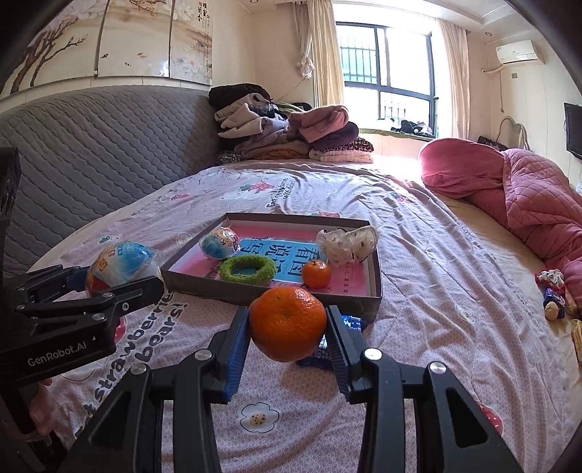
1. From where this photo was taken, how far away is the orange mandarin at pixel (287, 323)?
The orange mandarin at pixel (287, 323) is at a depth of 3.8 in.
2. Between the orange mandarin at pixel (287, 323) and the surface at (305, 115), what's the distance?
The straight-line distance between the orange mandarin at pixel (287, 323) and the surface at (305, 115) is 52.2 in.
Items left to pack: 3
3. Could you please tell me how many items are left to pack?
3 items
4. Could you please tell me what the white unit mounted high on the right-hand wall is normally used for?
It is an air conditioner, normally used to cool a room.
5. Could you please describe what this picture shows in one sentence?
A bedroom with a large bed covered in a patterned sheet, on which sits an open box of assorted items, with black gripper-like equipment in the foreground and a pile of folded fabrics near the window.
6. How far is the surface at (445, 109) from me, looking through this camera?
From where the picture was taken, the surface at (445, 109) is about 76.0 in away.
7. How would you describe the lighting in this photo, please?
Bright, with daylight from the window.
